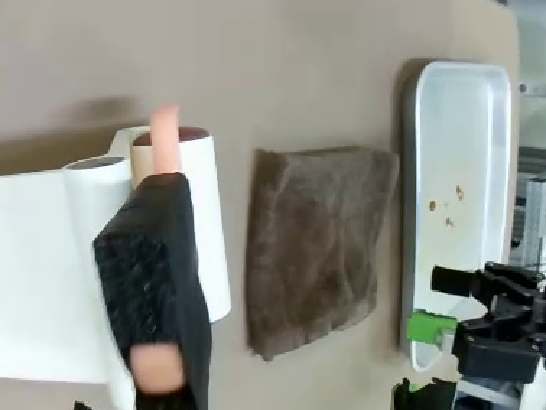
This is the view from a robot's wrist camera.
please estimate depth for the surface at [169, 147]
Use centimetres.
Depth: 23 centimetres.
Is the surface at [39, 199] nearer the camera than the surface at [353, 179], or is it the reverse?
The surface at [39, 199], by the look of it.
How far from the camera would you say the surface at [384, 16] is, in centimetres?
It's about 48 centimetres away.
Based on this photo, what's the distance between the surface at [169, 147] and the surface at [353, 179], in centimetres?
Approximately 24 centimetres.
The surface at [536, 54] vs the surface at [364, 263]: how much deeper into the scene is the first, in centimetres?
Around 278 centimetres, I think.
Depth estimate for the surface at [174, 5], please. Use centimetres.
30 centimetres or so.
